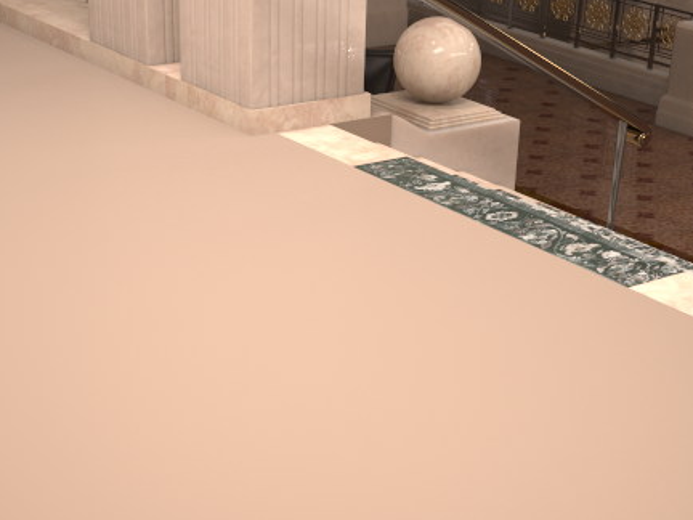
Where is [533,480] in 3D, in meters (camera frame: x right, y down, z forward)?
(0.54, 0.63, 4.00)

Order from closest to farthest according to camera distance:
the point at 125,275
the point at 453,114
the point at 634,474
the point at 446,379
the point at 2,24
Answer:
the point at 634,474 < the point at 446,379 < the point at 125,275 < the point at 453,114 < the point at 2,24

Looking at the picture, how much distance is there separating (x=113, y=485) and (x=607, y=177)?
6744 millimetres

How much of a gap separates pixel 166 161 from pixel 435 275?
1816mm

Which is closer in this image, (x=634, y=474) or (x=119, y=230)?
(x=634, y=474)

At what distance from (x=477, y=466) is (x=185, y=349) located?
3.95 feet

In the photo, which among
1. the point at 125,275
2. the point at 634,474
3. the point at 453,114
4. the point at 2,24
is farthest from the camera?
the point at 2,24

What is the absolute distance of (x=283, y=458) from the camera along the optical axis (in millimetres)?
4088

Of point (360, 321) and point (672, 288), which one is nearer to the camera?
point (360, 321)

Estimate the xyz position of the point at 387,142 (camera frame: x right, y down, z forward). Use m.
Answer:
(0.22, -0.63, 7.74)

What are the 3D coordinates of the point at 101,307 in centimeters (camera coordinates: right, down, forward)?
(-87, 17, 511)

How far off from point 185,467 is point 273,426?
0.36 m

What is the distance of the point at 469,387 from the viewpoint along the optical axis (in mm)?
4569

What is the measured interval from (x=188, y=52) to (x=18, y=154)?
1.23m

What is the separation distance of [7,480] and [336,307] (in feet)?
5.25

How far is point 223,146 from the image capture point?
277 inches

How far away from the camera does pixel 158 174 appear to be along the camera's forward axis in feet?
21.6

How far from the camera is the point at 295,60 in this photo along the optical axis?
7.27m

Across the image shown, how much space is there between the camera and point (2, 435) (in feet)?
13.7

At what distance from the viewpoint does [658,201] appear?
9.60 meters

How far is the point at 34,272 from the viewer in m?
5.40

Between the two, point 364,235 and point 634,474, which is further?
point 364,235

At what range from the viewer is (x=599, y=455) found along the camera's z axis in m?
4.16
